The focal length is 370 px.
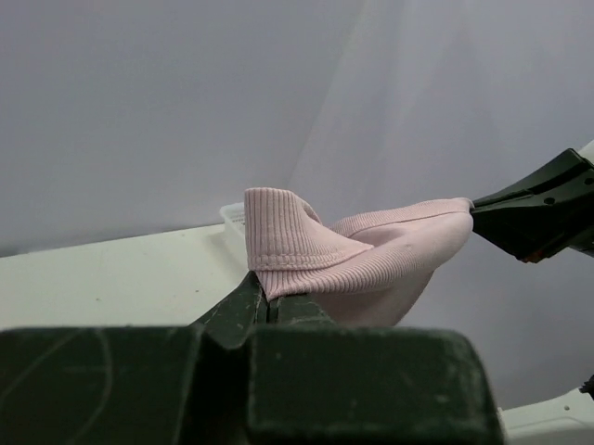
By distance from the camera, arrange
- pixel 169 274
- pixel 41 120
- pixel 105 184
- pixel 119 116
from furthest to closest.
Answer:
pixel 169 274
pixel 105 184
pixel 119 116
pixel 41 120

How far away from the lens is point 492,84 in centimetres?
75.3

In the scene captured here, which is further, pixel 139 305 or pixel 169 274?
pixel 169 274

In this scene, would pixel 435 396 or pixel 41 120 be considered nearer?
pixel 435 396

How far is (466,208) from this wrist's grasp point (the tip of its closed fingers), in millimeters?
236

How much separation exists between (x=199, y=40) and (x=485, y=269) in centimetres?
78.9

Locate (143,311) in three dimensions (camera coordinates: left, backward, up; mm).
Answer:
(302, -746, -175)

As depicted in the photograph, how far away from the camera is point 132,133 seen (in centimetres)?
75.3

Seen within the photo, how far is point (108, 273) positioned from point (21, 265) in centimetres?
16.0

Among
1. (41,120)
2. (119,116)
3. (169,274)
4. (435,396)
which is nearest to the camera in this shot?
(435,396)

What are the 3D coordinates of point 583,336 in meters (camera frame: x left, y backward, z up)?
(-0.582, -0.715, -0.220)

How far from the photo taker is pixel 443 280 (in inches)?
35.18

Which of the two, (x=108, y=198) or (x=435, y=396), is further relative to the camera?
(x=108, y=198)

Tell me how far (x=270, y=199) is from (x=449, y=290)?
880 mm

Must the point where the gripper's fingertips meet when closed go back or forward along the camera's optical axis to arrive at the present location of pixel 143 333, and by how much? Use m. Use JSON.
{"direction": "back", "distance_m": 0.115}

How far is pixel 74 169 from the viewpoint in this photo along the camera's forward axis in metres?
0.722

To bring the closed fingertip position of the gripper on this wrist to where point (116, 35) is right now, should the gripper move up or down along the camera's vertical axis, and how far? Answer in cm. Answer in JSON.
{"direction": "up", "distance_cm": 34.8}

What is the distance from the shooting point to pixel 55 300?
69.2 cm

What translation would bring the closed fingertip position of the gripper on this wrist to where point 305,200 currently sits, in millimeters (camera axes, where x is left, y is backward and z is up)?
(-56, -1022, 98)

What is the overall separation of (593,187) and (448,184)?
0.557 m

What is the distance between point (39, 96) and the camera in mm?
607

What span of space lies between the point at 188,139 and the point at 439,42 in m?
0.613

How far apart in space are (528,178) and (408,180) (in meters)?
0.583

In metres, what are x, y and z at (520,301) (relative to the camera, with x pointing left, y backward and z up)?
(-0.499, -0.782, -0.164)

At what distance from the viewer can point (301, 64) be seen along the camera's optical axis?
92.2cm

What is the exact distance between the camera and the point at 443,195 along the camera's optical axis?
0.865 meters

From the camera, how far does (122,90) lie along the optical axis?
0.687 m
